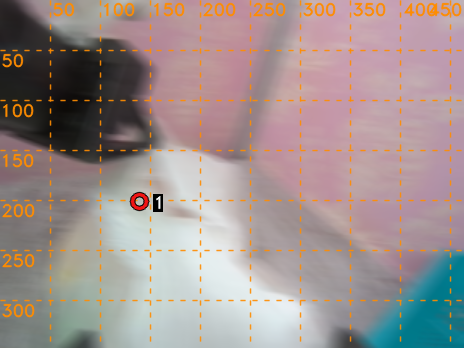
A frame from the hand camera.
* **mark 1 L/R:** left
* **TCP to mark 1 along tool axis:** 4 inches
